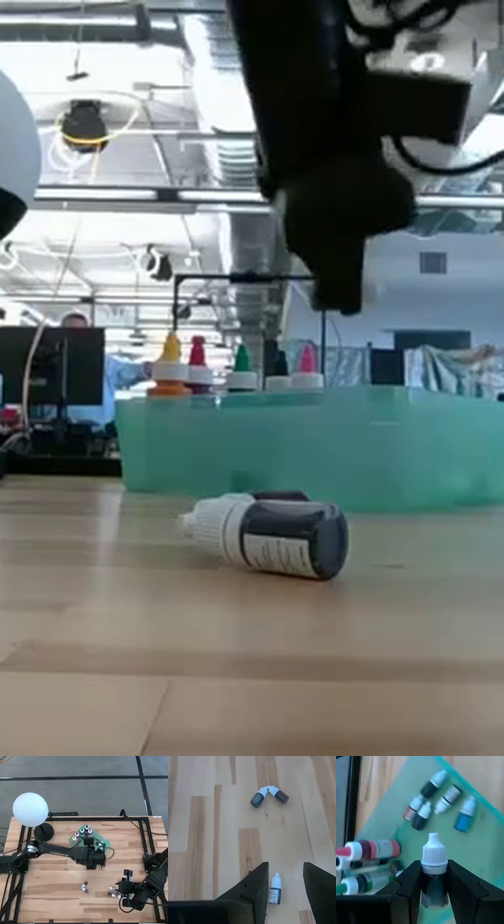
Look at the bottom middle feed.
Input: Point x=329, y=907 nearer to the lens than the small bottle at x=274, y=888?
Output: yes
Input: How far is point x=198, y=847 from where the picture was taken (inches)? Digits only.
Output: 11.0
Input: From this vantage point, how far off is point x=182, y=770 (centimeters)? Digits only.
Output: 33.8
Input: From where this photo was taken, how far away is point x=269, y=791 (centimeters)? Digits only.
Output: 31.2
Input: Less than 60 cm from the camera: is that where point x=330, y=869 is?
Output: yes
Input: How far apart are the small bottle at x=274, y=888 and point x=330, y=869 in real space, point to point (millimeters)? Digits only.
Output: 111
